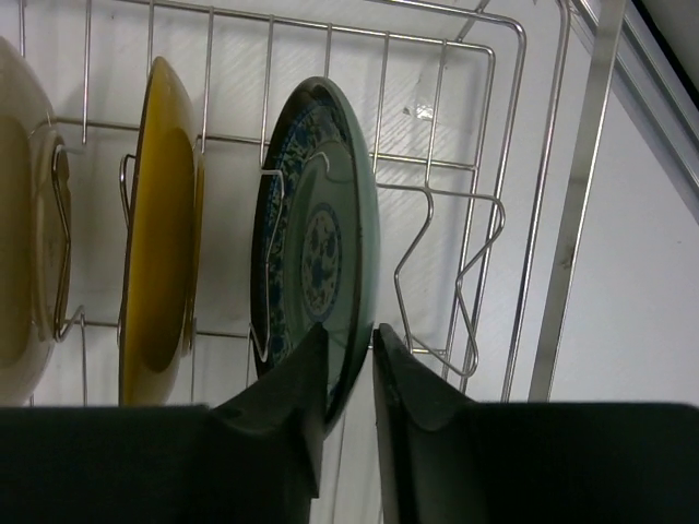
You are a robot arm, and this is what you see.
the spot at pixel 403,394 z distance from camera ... 3.4 in
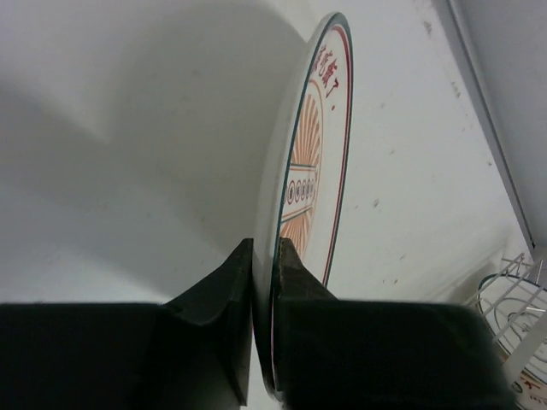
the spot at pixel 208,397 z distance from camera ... 2.7 in
